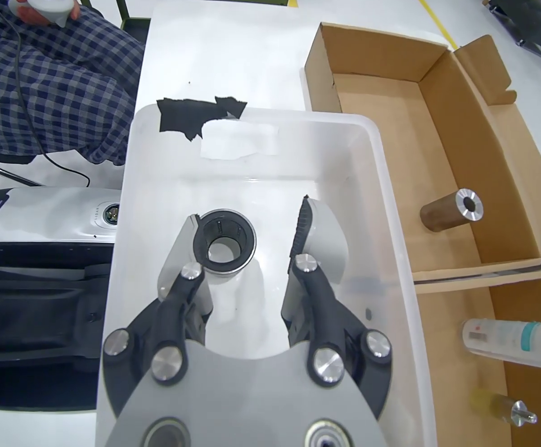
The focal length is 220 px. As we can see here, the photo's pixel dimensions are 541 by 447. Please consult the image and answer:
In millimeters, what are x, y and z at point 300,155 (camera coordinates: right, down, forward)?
(29, -71, 226)

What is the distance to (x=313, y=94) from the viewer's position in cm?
29.7

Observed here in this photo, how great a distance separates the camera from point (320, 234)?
102mm

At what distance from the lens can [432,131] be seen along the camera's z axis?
333 millimetres

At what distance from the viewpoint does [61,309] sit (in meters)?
0.429

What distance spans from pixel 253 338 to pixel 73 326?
0.484 m

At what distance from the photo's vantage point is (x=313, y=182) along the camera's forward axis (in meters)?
0.273

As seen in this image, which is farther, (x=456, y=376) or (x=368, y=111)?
(x=368, y=111)

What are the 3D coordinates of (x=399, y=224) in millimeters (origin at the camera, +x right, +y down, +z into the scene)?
(95, 1, 164)

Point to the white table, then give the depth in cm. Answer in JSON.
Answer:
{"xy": [219, 45], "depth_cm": 31.5}

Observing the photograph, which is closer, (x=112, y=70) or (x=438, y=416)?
(x=438, y=416)

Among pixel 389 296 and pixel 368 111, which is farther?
pixel 368 111

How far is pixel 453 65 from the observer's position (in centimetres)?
30.1

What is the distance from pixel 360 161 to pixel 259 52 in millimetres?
269

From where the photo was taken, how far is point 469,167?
0.293m

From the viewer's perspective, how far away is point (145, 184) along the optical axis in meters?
0.158

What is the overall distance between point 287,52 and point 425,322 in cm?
42.6

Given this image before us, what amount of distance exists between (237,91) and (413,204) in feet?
0.939
